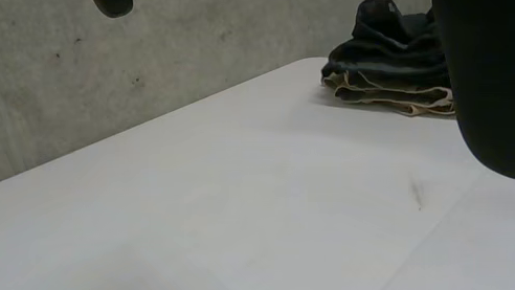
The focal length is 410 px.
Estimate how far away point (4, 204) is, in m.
0.521
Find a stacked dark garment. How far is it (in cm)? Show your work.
Location: (389, 41)
Opposite edges: (385, 104), (403, 14)
Size in pixels = √((403 - 385)² + (104 - 14)²) = 92 px
True size ≈ 13.4 cm
Depth = focal length · true size / size in pixels = 410 · 13.4 / 92 = 59.7 cm
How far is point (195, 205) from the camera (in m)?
0.441
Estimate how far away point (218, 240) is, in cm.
37.9
